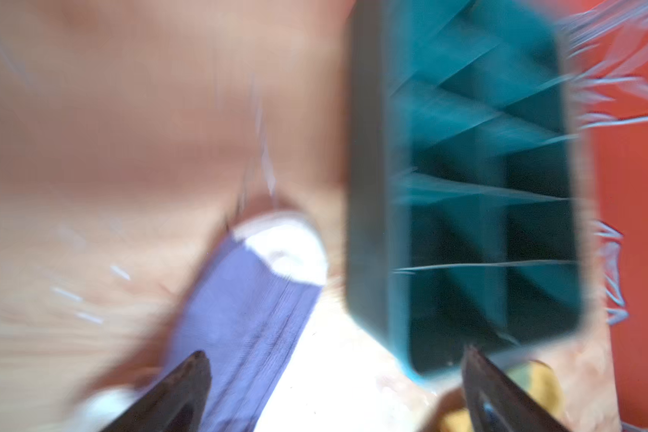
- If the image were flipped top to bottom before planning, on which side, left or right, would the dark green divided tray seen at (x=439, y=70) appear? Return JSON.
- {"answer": "right"}
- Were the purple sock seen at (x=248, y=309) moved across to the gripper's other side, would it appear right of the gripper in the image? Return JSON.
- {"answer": "yes"}
